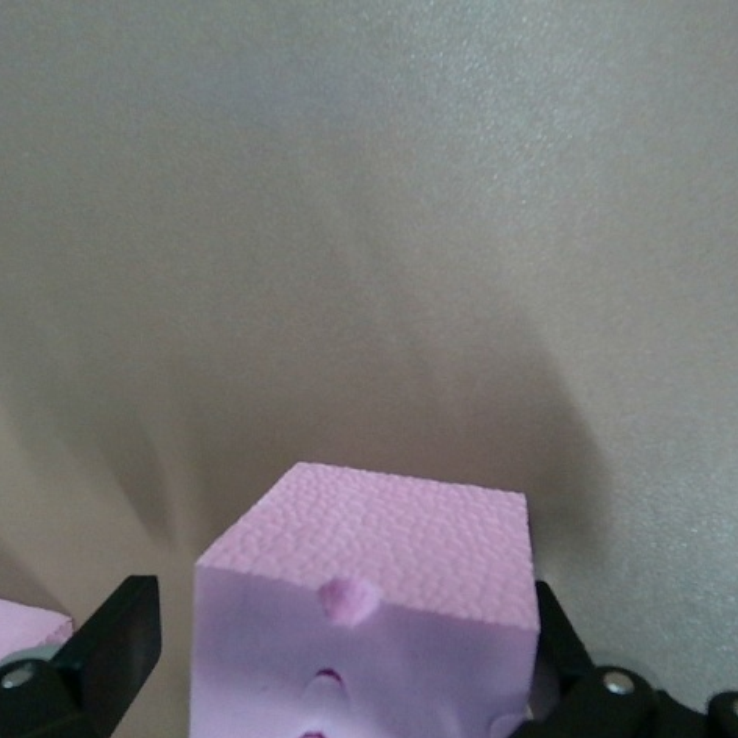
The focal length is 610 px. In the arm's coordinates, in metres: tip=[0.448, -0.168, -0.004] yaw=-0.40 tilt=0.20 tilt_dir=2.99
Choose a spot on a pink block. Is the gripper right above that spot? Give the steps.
Pink block: pixel (365, 624)
Spot straight below the gripper: (343, 603)
Offset right in the picture ≈ 0.019 m
Offset up in the picture ≈ 0.029 m (as if seen from straight overhead; perspective puts the point's pixel below the landing spot)
Picture right, in the arm's axes = (cos(yaw), sin(yaw)) = (cos(-0.40), sin(-0.40)) = (0.921, -0.389)
Picture up, in the arm's axes = (-sin(yaw), cos(yaw)) = (0.389, 0.921)
Move = offset right × picture right + offset up × picture up = 0.019 × (0.921, -0.389) + 0.029 × (0.389, 0.921) = (0.029, 0.019) m
Goal = tip + move = (0.448, -0.168) + (0.029, 0.019) = (0.477, -0.149) m
Length of the move = √(0.029² + 0.019²) = 0.035 m
Lined up (within 0.02 m)? 0.035 ≥ 0.02, so no
